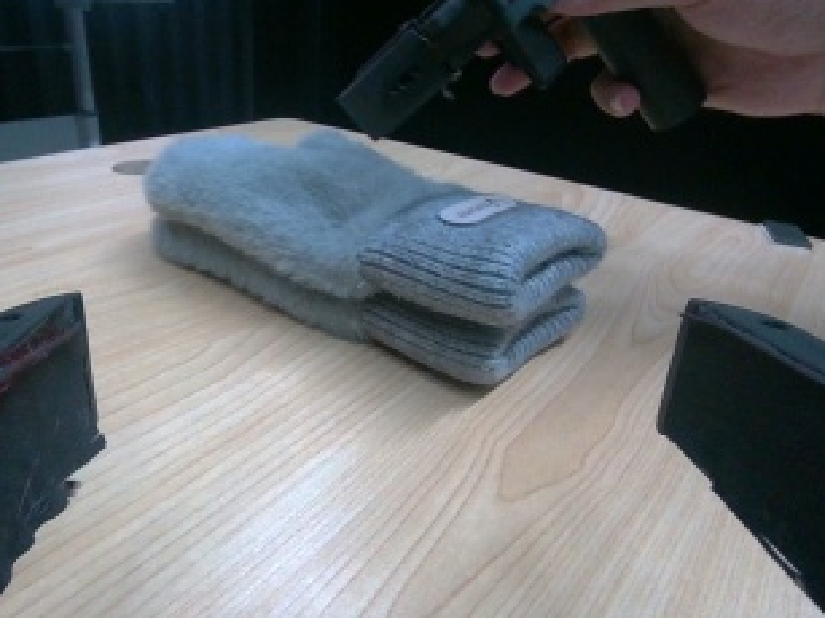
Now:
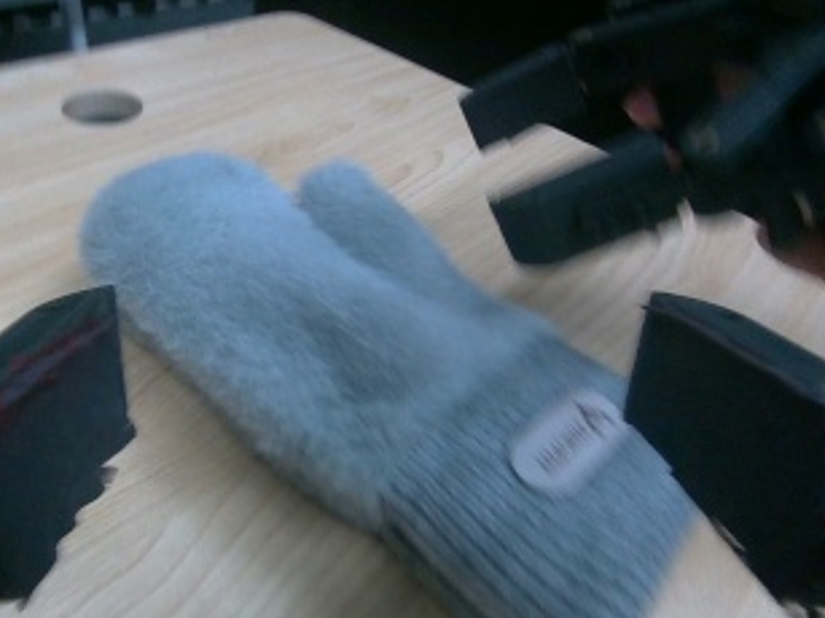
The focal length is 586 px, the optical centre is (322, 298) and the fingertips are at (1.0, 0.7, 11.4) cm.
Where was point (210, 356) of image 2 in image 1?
[241, 213]
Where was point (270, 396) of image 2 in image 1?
[283, 227]
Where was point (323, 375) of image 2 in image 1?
[318, 214]
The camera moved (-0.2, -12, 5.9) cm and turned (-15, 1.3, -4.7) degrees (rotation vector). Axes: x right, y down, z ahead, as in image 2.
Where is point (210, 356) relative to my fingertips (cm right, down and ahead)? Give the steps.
Same point in image 1: (241, 213)
Lens distortion: small
Corrected for the turn = (241, 213) rotated by (15, -1.3, 4.7) degrees = (235, 38)
Shift in y = 38 - 356 = -318 px
Pixels from centre = 38 - 298 = -260 px
Depth = (focal length * move down - pixels from centre * move ahead) / shift = (586 * (-12) - (-260) * 5.9) / (-318) = (-7032 - (-1534)) / (-318) = -5498 / (-318) = 17.3 cm
Right of the camera = (x - centre x) * depth / focal length = (210 - 322) * 17.3 / 586 = -3.3 cm
Down from the camera = (y - centre y) * depth / focal length = (356 - 298) * 17.3 / 586 = 1.7 cm
Offset = (right, down, depth) - fingertips = (-3.3, 1.7, 17.3) - (1.0, 0.7, 11.4) = (-4.3, 1.0, 5.9) cm
Would closing now pinch that exact spot? no
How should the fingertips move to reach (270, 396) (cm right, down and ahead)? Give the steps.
Same point in image 1: (283, 227)
Lens distortion: small
Corrected for the turn = (283, 227) rotated by (15, -1.3, 4.7) degrees = (279, 58)
Shift in y = 58 - 396 = -338 px
Pixels from centre = 58 - 298 = -240 px
Depth = (focal length * move down - pixels from centre * move ahead) / shift = (586 * (-12) - (-240) * 5.9) / (-338) = (-7032 - (-1416)) / (-338) = -5616 / (-338) = 16.6 cm
Right of the camera = (x - centre x) * depth / focal length = (270 - 322) * 16.6 / 586 = -1.5 cm
Down from the camera = (y - centre y) * depth / focal length = (396 - 298) * 16.6 / 586 = 2.8 cm
Offset = (right, down, depth) - fingertips = (-1.5, 2.8, 16.6) - (1.0, 0.7, 11.4) = (-2.5, 2.1, 5.2) cm
Would closing now pinch that exact spot? no
